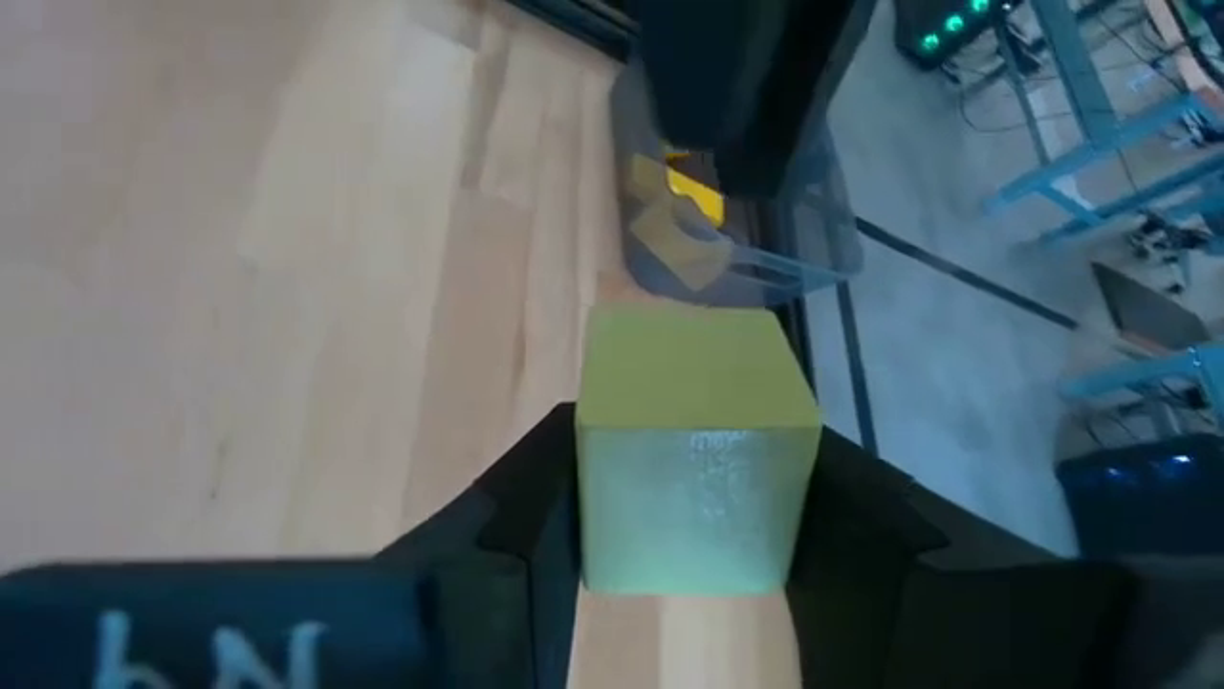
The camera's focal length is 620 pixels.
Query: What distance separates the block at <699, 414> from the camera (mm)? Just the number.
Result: 79
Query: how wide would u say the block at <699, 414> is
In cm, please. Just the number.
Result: 3.0
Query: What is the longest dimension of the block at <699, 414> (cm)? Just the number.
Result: 4.4
